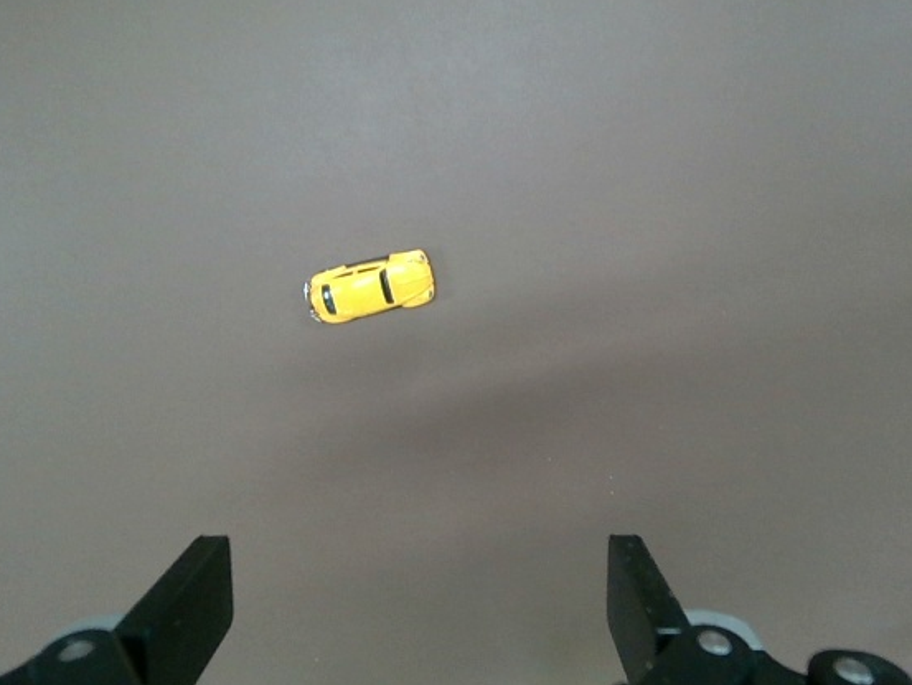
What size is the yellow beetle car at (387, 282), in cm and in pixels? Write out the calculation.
Actual span ≈ 11.0 cm
Edge pixels: (307, 301), (432, 273)
Span in the image = √((432 - 307)² + (301 - 273)²) = 128 px
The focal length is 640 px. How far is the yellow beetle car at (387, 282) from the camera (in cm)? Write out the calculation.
Depth = focal length × actual span / span in the image = 640 × 11.0 / 128 = 55.0 cm
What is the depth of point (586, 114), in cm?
53.8
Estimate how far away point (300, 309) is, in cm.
56.5
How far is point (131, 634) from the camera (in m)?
0.12
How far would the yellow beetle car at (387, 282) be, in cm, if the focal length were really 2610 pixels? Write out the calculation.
Depth = focal length × actual span / span in the image = 2610 × 11.0 / 128 = 224.3 cm
